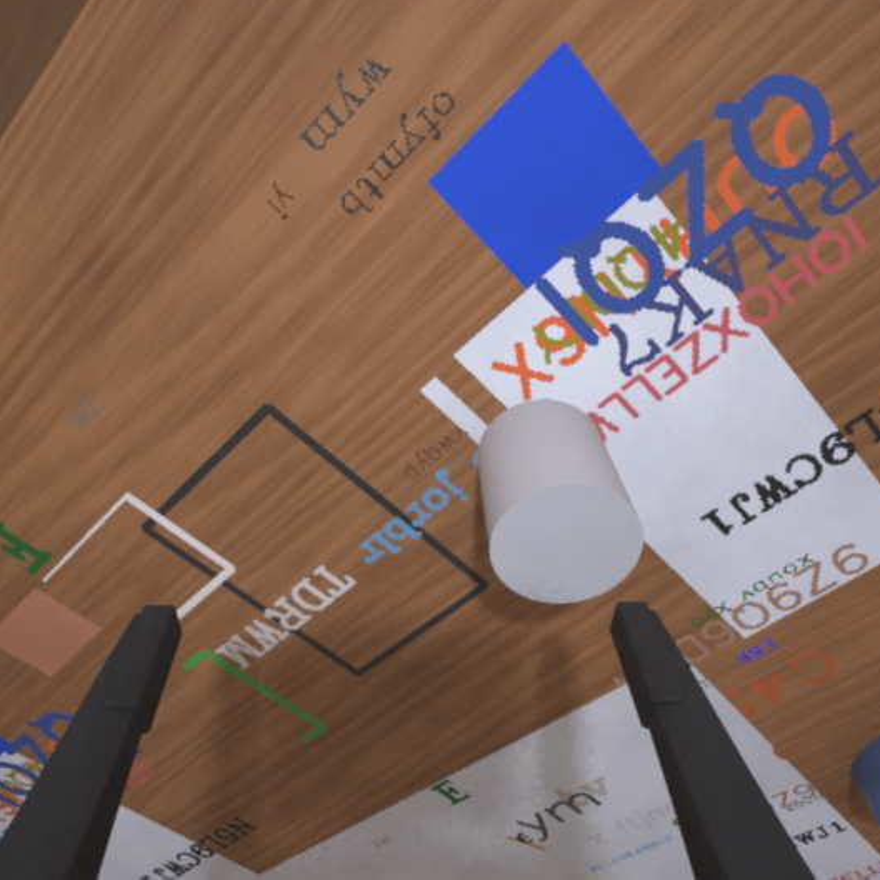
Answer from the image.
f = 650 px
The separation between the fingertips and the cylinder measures thirty-seven millimetres.
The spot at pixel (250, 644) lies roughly one hundred millimetres from the fingertips.
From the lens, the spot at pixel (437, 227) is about one hundred thirty millimetres away.
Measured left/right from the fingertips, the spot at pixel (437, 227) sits nine millimetres right.
